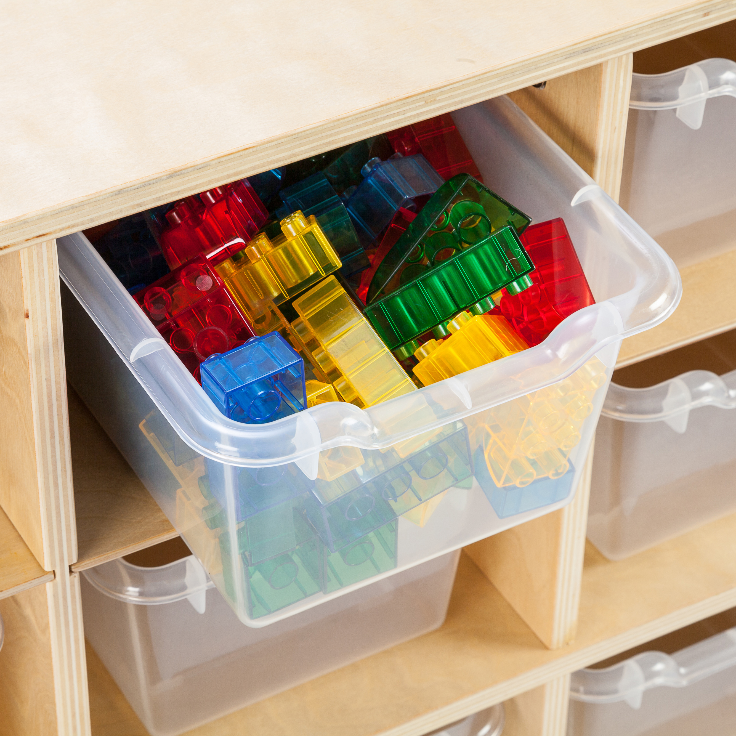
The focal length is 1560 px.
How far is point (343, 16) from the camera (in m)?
0.63
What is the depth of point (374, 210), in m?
0.68
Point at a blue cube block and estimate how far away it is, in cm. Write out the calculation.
Position in the image: (256, 380)
Edge pixels: (202, 382), (303, 379)
Size in the image = sqrt((303 - 202)^2 + (382 - 379)^2) = 101 px
Real size ≈ 3.8 cm
Distance = focal length * real size / size in the image = 1560 * 3.8 / 101 = 58.7 cm
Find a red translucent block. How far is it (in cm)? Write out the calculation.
Position in the image: (547, 283)
Edge pixels: (530, 345), (562, 220)
Size in the image = sqrt((562 - 530)^2 + (345 - 220)^2) = 129 px
Real size ≈ 5.4 cm
Distance = focal length * real size / size in the image = 1560 * 5.4 / 129 = 65.3 cm
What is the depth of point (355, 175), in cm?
71.0
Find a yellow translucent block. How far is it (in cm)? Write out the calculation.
Position in the image: (536, 428)
Edge pixels: (488, 467), (606, 375)
Size in the image = sqrt((606 - 488)^2 + (467 - 375)^2) = 150 px
Real size ≈ 6.0 cm
Distance = focal length * real size / size in the image = 1560 * 6.0 / 150 = 62.4 cm
